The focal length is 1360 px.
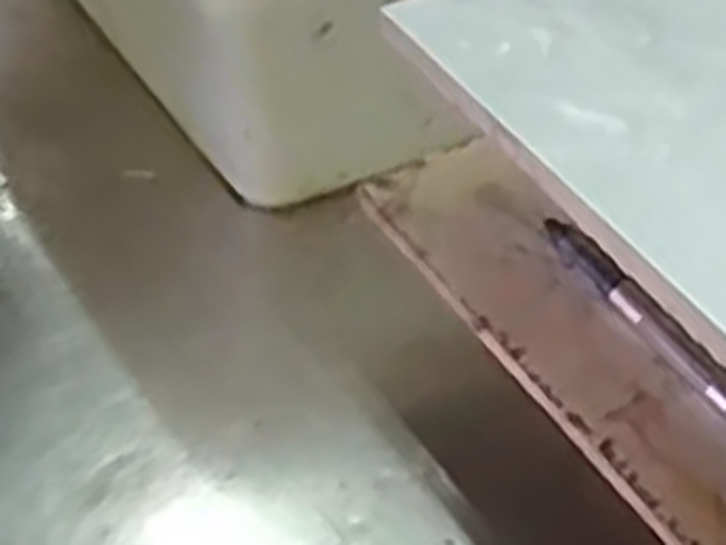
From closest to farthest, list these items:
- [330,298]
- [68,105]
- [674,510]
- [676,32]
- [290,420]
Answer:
[674,510], [676,32], [290,420], [330,298], [68,105]

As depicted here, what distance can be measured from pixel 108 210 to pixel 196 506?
20.6 cm

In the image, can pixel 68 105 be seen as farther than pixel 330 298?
Yes

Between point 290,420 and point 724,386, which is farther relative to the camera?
point 290,420

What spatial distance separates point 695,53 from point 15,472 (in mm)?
266

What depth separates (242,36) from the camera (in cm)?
52.4

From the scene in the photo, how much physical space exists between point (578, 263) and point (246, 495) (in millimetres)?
135

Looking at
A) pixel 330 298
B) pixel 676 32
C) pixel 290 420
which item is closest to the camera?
pixel 676 32

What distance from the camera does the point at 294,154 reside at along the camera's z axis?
587 mm

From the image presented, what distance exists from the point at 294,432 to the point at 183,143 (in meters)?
0.203

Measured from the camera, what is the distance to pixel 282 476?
0.466 m

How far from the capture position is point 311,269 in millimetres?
571

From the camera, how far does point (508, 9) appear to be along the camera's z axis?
44.8 centimetres

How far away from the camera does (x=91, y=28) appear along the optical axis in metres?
0.731

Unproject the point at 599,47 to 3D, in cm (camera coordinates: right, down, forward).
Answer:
(7.5, -7.2, 43.3)

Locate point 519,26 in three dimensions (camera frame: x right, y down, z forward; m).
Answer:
(0.051, -0.080, 0.441)

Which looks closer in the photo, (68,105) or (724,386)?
(724,386)

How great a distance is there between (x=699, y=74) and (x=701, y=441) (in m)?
0.113

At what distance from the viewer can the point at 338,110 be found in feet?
1.890

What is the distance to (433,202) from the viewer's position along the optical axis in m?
0.491

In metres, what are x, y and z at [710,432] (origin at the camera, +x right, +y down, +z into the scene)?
(0.100, 0.046, 0.395)

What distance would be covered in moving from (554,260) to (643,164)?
3.06 inches

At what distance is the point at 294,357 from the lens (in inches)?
21.13
